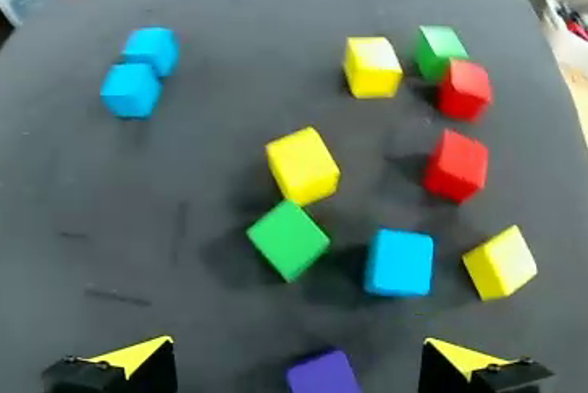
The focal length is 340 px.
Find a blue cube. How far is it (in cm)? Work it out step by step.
Pixel: (401, 253)
Endpoints: (396, 297), (403, 232)
Apparent size = √((403 - 396)² + (297 - 232)²) = 65 px
Physical size ≈ 3.3 cm
Distance = focal length × physical size / apparent size = 340 × 3.3 / 65 = 17.3 cm
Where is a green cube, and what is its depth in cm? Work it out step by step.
Pixel: (286, 235)
Endpoints: (267, 214), (311, 263)
Apparent size = √((311 - 267)² + (263 - 214)²) = 66 px
Physical size ≈ 3.4 cm
Distance = focal length × physical size / apparent size = 340 × 3.4 / 66 = 17.5 cm
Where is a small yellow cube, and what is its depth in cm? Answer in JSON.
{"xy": [372, 67], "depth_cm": 20.6}
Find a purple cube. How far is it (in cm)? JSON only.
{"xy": [322, 382], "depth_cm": 14.9}
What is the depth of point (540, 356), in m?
0.171
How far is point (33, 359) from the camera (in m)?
0.175
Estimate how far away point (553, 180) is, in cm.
21.1
